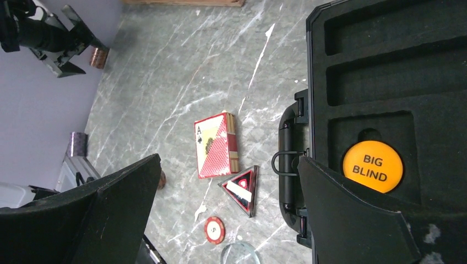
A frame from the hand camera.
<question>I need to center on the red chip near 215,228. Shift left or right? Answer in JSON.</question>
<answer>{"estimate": "left"}</answer>
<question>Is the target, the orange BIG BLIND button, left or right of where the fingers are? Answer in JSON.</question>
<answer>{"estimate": "right"}</answer>
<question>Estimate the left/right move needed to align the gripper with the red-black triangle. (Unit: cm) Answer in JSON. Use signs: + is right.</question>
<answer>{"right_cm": 1.4}</answer>
